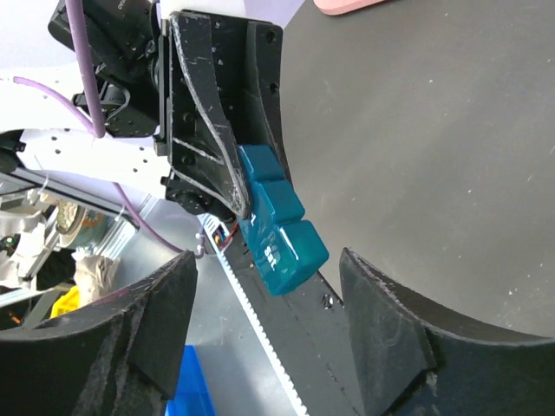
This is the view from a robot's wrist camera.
Distance of the pill box at <280, 227> from the lens? Answer: Around 17.6 centimetres.
depth of the spot at pixel <445, 111> relative to the spot at pixel <238, 69>, how much more Answer: Around 18.6 centimetres.
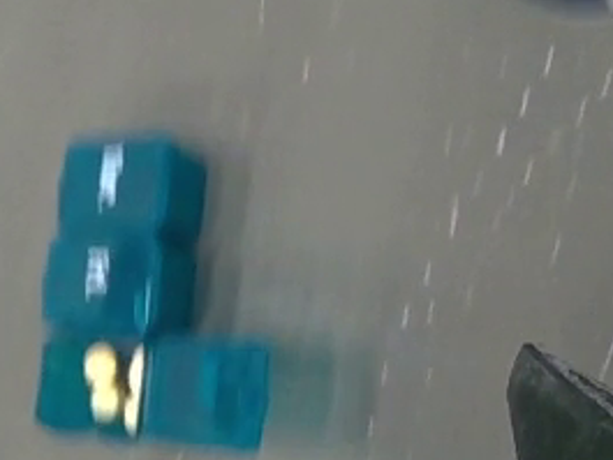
Distance of the pills at <107, 380> from the lens? Answer: Around 25.2 centimetres.
depth of the spot at pixel <56, 156> relative to the spot at pixel <586, 121>, how much more Answer: Around 7.9 centimetres.
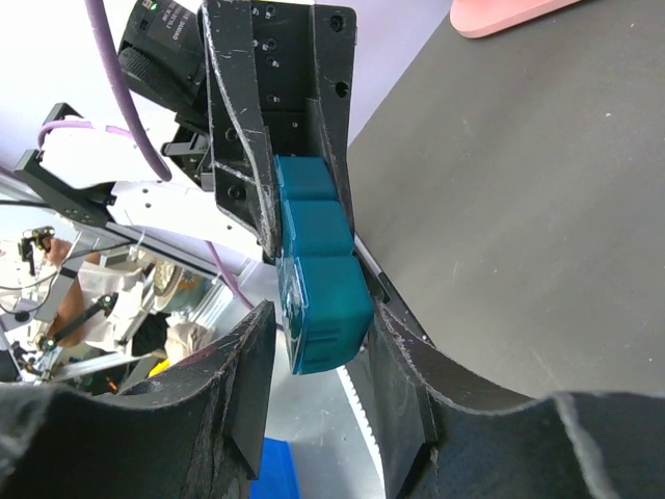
Distance of the spot at pixel <448, 131> from the lens? Answer: Around 56.6 centimetres.
depth of the spot at pixel <654, 230> relative to the box at <318, 277>, how much more Answer: Around 19.3 centimetres.
